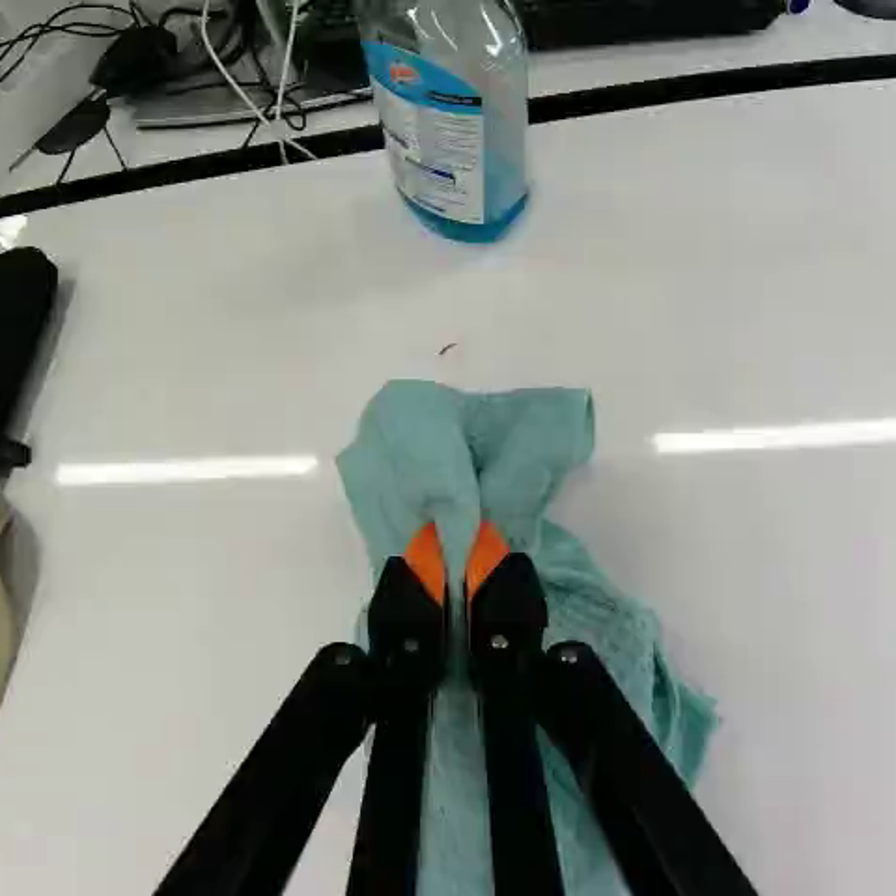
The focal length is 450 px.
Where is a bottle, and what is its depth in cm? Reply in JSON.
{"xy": [445, 60], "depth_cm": 24.2}
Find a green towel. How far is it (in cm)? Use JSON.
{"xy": [445, 456], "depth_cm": 15.7}
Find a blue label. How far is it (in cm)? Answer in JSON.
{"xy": [404, 73], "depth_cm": 25.6}
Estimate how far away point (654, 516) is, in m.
0.254
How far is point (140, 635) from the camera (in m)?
0.268
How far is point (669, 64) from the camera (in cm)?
39.1
